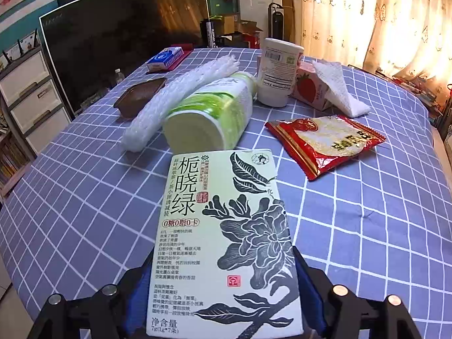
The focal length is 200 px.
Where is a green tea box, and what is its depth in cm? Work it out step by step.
Location: (226, 243)
Endpoints: (154, 248), (292, 244)
Span in the image = sqrt((292 - 154)^2 + (248 - 244)^2) = 138 px
Actual span: about 6.8 cm
Distance = focal length * actual span / span in the image = 200 * 6.8 / 138 = 9.9 cm
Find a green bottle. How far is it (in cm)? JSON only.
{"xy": [210, 114], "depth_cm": 12.8}
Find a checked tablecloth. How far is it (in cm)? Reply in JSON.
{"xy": [375, 230], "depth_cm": 12.3}
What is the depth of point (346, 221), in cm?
13.1
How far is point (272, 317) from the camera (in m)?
0.074
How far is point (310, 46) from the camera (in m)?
1.919
